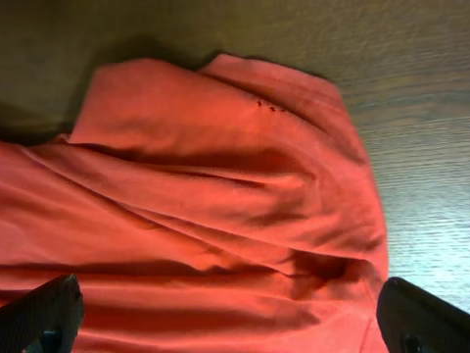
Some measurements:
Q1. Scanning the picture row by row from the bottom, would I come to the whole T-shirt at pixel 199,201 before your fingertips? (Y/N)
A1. N

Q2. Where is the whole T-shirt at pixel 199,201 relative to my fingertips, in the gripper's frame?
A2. 2.3 cm left, 4.0 cm down and 12.6 cm forward

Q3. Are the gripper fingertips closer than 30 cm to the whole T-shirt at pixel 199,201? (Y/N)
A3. Y

